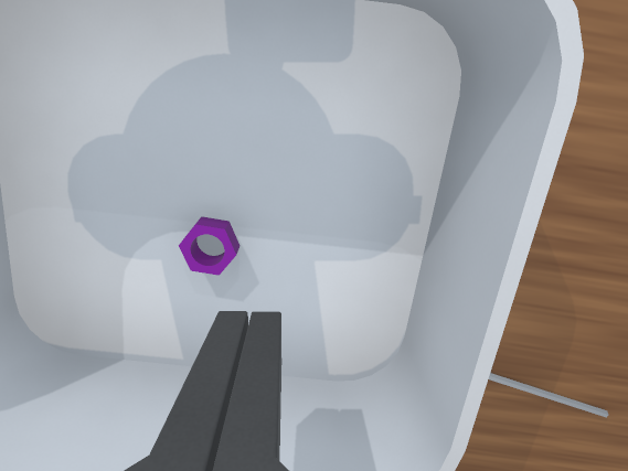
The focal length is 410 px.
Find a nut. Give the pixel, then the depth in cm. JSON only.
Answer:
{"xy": [203, 258], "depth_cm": 16.1}

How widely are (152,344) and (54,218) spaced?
0.07 meters

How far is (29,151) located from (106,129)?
0.03 m

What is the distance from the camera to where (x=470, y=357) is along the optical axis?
0.395ft

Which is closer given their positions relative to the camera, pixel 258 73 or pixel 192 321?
pixel 258 73

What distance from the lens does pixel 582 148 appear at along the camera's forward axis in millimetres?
159

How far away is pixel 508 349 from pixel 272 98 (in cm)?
14.9

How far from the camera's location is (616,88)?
152 mm

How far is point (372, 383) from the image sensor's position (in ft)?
0.60

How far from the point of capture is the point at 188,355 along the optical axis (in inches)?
7.16

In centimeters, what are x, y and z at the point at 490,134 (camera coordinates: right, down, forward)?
(5.1, -3.0, 12.2)

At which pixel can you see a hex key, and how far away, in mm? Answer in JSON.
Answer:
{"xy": [547, 395], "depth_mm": 194}

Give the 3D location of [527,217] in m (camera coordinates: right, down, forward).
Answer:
(0.051, -0.004, 0.103)

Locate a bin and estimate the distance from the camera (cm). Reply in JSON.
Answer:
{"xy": [155, 119], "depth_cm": 14.7}

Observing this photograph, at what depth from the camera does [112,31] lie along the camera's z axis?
0.447 feet

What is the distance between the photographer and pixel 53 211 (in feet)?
0.52

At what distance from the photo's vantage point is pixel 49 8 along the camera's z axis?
13.3cm

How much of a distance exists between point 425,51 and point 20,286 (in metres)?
0.18
